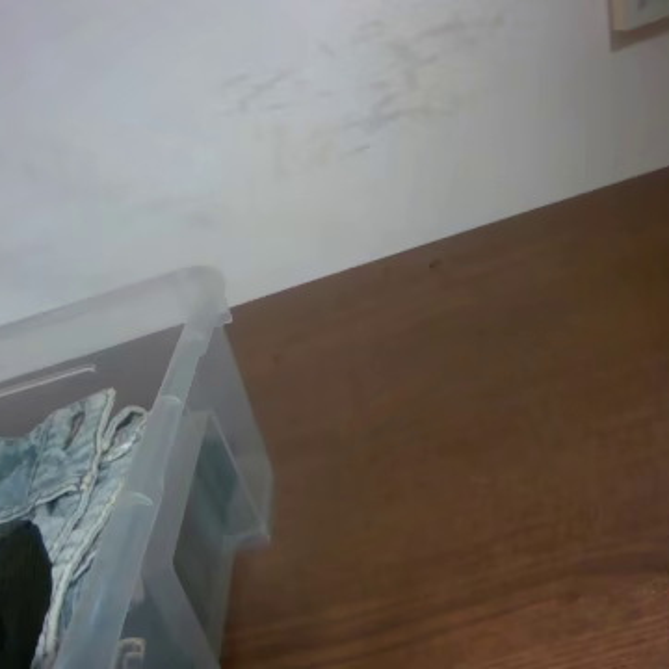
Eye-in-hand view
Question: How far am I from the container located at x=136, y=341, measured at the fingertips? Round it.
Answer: roughly 28 centimeters

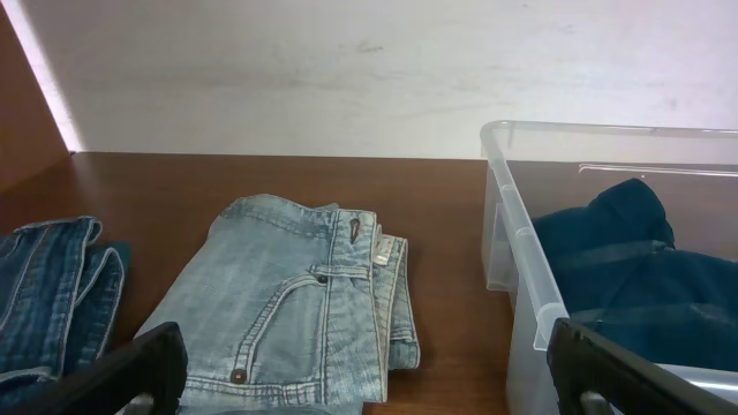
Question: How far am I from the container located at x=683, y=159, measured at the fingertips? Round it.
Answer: roughly 39 centimeters

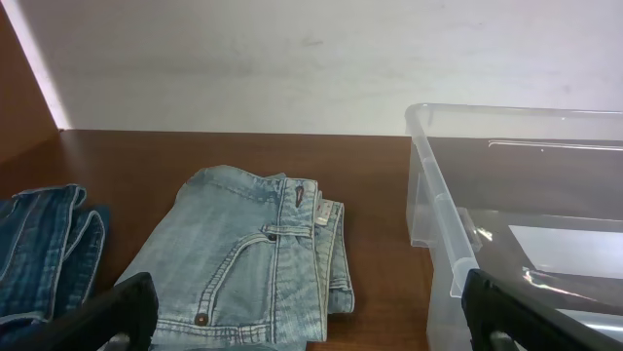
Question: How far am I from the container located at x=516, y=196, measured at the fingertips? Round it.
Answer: roughly 38 centimeters

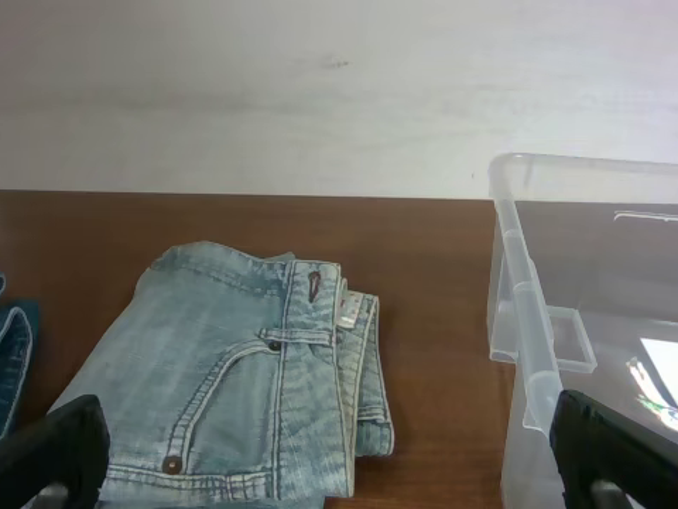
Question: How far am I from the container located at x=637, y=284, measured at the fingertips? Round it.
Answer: roughly 39 centimeters

